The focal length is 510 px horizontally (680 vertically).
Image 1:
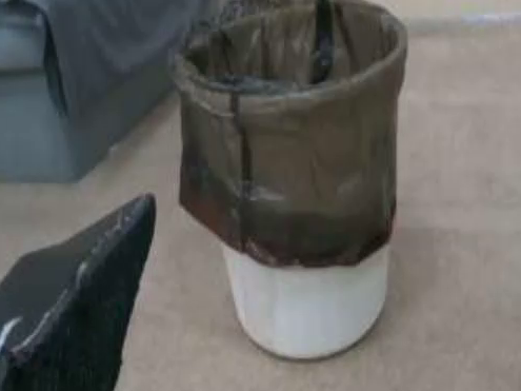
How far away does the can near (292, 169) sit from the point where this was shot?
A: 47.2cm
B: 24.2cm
A

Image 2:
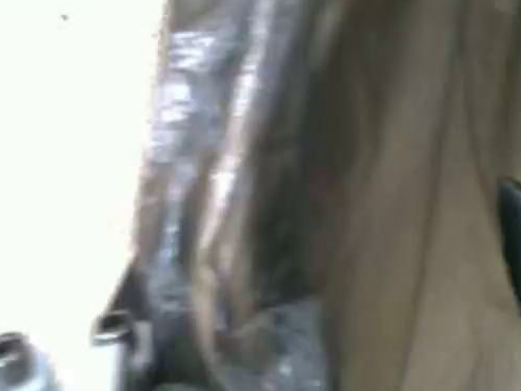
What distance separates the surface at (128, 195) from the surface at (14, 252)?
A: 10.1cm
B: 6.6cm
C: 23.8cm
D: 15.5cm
B

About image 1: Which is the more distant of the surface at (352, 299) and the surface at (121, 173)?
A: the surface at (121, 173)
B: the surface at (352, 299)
A

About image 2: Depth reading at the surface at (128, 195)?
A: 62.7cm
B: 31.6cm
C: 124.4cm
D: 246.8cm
B

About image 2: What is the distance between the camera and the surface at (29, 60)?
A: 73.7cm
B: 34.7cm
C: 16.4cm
B

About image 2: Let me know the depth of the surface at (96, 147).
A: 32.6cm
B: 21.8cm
A

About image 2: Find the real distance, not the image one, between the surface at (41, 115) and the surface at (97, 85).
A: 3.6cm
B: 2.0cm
A

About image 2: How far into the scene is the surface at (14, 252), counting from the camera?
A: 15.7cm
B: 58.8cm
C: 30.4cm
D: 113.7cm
C

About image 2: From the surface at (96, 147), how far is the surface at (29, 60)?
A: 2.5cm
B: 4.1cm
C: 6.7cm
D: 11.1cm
C

